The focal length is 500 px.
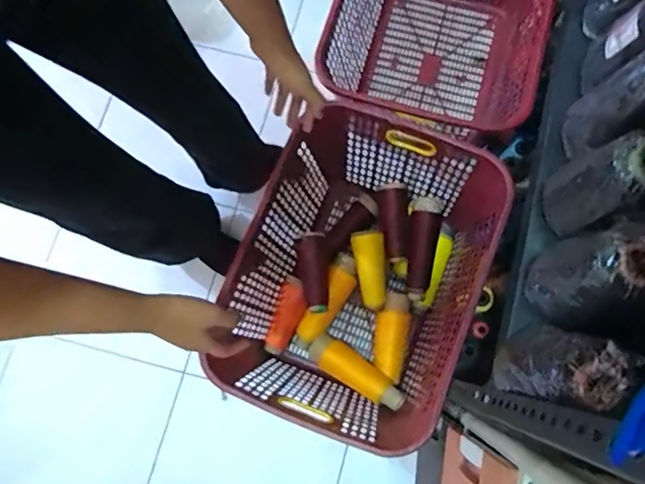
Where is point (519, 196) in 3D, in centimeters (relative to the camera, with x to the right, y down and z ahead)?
(38.0, -8.7, 93.2)

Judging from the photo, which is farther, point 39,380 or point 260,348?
point 39,380

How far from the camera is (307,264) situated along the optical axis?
3.479 ft

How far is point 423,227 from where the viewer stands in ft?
3.477

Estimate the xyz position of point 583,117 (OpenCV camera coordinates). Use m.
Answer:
(0.325, -0.155, 0.597)

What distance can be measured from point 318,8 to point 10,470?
1292mm

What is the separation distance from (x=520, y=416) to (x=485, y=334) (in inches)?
15.86

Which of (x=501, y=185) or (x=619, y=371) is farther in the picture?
(x=501, y=185)

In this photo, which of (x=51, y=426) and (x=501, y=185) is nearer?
(x=501, y=185)

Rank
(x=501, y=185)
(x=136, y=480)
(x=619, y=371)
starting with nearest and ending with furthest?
(x=619, y=371), (x=501, y=185), (x=136, y=480)

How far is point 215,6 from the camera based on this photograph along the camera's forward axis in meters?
1.287

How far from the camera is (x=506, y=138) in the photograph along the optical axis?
0.992m

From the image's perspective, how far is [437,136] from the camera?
35.26 inches

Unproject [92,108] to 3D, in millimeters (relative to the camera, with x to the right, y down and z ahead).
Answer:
(-323, -189, 731)

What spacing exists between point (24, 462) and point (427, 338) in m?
0.909

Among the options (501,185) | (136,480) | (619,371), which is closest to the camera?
(619,371)

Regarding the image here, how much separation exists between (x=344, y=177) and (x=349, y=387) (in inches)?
18.19

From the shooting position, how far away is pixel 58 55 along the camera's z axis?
0.655 m

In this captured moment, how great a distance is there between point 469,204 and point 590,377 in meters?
0.702

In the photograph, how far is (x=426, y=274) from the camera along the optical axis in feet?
3.435

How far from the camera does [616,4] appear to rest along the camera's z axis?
1.961ft

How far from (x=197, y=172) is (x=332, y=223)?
12.69 inches

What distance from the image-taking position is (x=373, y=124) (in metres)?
0.938
